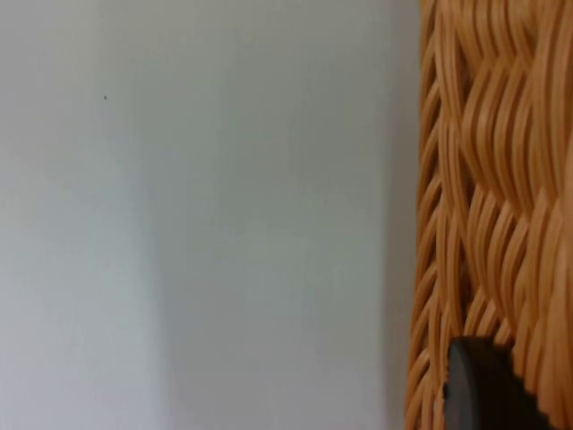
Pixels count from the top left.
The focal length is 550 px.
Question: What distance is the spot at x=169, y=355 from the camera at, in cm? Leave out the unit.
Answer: 22.6

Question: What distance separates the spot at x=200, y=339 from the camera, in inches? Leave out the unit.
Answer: 9.0

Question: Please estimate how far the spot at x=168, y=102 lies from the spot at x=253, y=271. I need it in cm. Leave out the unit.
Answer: 7.6

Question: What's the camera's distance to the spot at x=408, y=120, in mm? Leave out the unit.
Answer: 234

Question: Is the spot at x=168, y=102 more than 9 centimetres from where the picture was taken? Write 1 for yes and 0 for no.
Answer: 1

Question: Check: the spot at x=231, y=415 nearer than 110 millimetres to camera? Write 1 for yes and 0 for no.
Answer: 0

